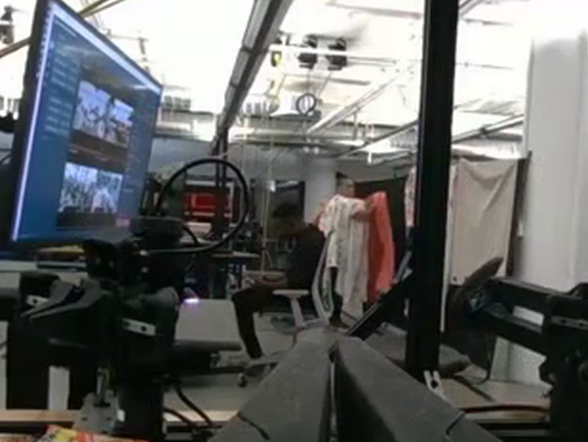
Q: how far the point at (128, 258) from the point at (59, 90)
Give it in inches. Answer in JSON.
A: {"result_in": 21.7}
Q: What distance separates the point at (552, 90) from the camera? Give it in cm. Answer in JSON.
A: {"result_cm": 429.6}
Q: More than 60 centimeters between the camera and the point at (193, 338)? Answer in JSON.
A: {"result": true}
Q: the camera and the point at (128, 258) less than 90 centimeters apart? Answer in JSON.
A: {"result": true}
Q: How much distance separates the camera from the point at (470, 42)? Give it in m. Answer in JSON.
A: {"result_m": 4.927}
